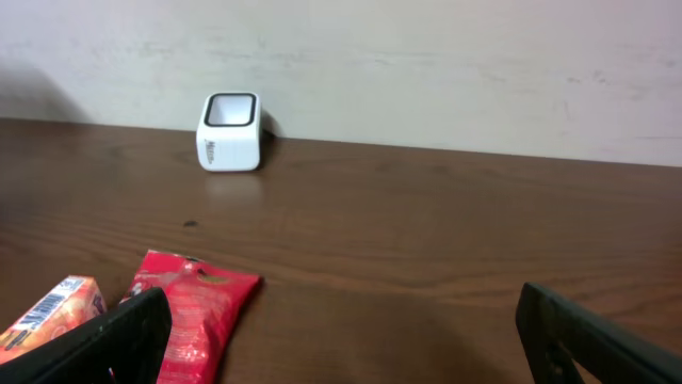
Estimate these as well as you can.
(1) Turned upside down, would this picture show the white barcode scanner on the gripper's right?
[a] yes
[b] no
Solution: [a] yes
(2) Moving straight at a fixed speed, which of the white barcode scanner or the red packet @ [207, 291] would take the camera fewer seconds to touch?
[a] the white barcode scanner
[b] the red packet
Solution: [b] the red packet
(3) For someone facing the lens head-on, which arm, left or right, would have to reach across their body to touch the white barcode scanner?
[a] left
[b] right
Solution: [a] left
